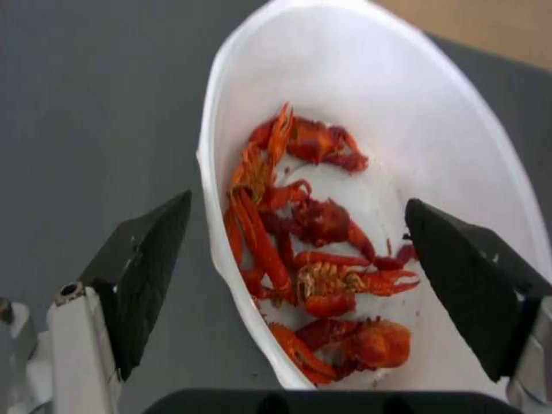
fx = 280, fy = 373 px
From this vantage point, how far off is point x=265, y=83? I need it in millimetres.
Depth: 219 millimetres.
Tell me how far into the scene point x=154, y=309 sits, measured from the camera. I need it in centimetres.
Roughly 9.9 centimetres from the viewpoint.
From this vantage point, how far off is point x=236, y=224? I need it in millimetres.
206 millimetres, roughly.
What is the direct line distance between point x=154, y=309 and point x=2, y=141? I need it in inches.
Estimated: 7.9 inches.
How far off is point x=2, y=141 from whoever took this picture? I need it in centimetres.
About 20.3 centimetres.
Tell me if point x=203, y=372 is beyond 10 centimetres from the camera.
Yep.
